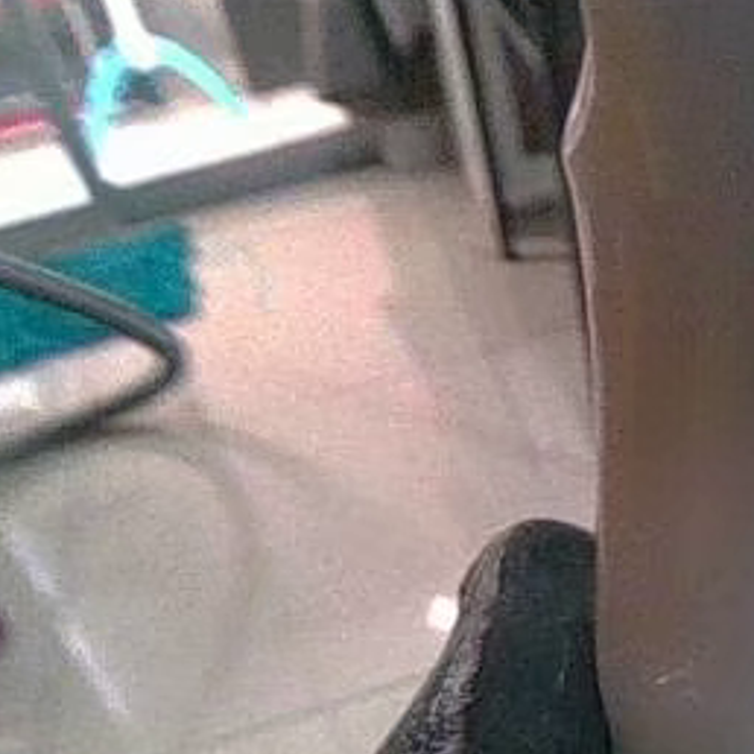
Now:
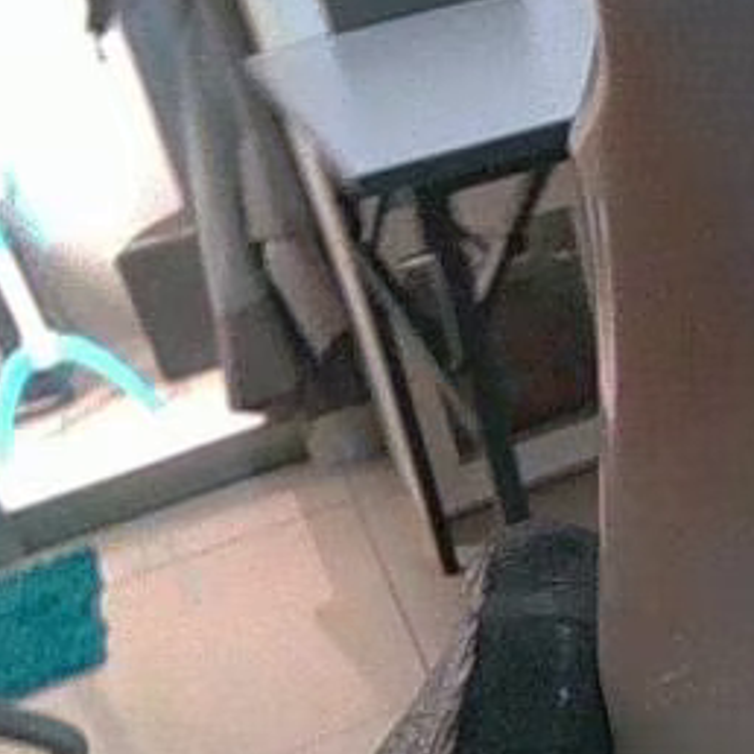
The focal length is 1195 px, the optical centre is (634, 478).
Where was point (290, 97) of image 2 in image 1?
out of view
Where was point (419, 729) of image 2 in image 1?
on the gripper
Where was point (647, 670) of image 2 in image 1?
on the gripper
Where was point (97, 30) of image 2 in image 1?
out of view
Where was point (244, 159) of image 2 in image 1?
out of view
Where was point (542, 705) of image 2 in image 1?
on the gripper
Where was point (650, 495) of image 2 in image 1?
on the gripper
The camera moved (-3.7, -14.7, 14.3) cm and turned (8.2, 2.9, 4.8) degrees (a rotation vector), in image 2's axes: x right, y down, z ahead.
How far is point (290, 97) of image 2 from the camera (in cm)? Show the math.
Same point in image 1: out of view, so can't triangulate
Depth ~ 89.7 cm
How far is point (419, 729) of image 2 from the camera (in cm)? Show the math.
Same point in image 1: it moves with the camera, so can't triangulate
Depth ~ 7.1 cm
